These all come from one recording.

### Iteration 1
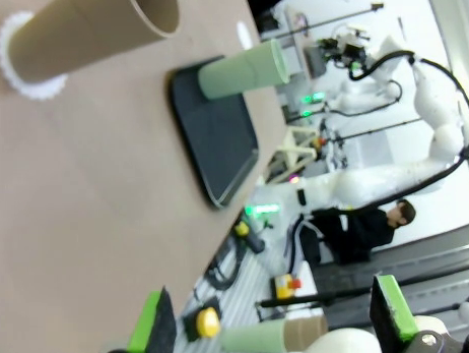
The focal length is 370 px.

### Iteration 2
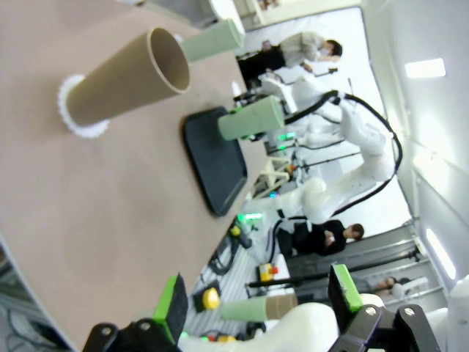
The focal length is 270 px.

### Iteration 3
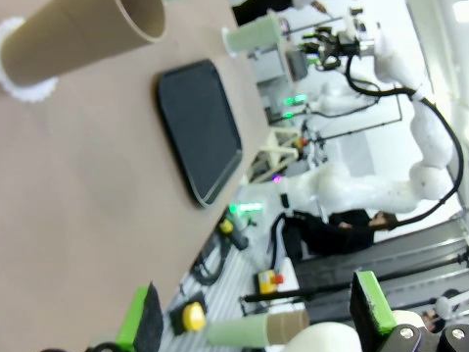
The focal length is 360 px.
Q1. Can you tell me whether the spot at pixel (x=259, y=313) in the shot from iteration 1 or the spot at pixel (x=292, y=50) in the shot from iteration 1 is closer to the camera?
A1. spot at pixel (x=259, y=313) in the shot from iteration 1

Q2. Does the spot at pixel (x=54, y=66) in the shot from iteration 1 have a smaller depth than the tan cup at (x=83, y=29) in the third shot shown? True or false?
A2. False

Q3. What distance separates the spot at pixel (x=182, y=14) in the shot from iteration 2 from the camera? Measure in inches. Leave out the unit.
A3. 88.3

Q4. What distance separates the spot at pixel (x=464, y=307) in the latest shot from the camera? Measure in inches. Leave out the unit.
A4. 54.4

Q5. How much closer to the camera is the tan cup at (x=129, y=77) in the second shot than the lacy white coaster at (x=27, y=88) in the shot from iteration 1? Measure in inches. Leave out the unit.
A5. 2.6

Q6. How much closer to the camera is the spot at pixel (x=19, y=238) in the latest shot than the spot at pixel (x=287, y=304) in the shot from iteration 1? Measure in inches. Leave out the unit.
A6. 24.1

